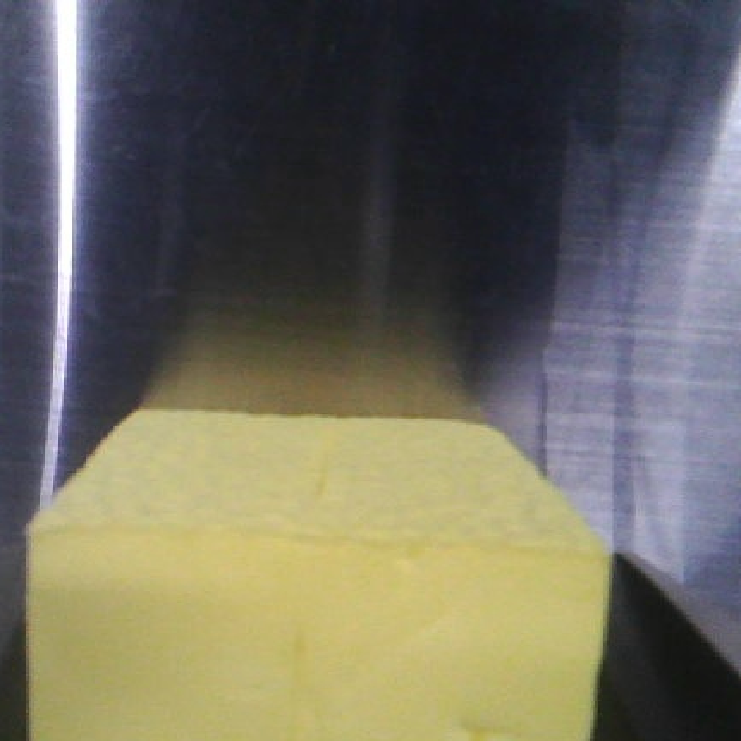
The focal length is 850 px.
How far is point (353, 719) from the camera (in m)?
0.079
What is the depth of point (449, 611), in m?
0.078
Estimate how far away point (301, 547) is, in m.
0.077
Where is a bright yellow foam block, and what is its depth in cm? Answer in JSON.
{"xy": [312, 619], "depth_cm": 7.7}
